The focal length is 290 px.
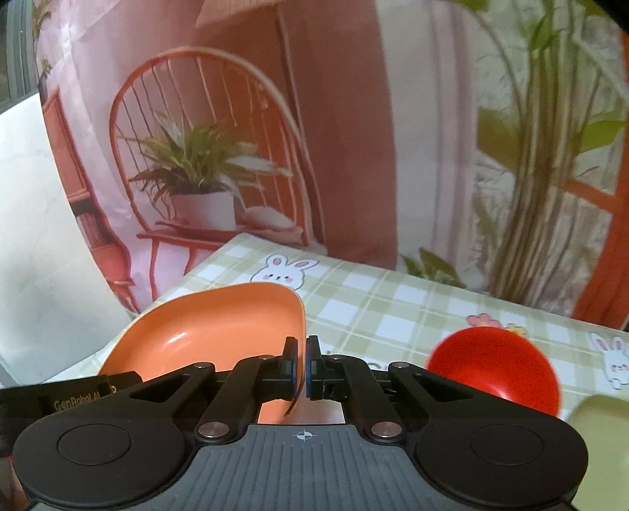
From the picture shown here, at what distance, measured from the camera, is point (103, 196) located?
21.73 inches

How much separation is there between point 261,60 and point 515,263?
392mm

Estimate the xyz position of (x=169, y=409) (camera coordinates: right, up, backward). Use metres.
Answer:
(-0.031, -0.032, -0.060)

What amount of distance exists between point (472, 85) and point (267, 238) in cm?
38.1

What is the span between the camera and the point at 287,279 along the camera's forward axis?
1.225ft

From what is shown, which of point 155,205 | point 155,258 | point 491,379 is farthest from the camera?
point 155,258

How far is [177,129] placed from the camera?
0.39 meters

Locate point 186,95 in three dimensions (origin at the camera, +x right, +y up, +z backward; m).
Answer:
(-0.161, 0.252, -0.336)

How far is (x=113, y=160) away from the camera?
0.47m

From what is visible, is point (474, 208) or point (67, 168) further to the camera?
point (67, 168)

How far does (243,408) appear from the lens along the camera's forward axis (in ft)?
0.21

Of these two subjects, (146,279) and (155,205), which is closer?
(155,205)

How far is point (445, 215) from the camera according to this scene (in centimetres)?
31.7

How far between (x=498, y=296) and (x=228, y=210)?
1.435 ft

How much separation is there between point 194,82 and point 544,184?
445 mm

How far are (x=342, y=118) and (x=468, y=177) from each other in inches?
6.06

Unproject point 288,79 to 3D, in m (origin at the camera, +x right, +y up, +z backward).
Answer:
(-0.014, 0.221, -0.281)

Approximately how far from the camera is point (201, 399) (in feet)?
0.24

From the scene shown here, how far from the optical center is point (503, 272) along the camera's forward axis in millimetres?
318

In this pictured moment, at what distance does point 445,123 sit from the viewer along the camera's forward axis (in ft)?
0.81

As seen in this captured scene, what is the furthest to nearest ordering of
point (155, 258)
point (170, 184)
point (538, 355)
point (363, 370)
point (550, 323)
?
point (155, 258)
point (170, 184)
point (550, 323)
point (538, 355)
point (363, 370)

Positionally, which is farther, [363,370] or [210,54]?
[210,54]

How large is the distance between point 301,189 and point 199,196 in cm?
19.4
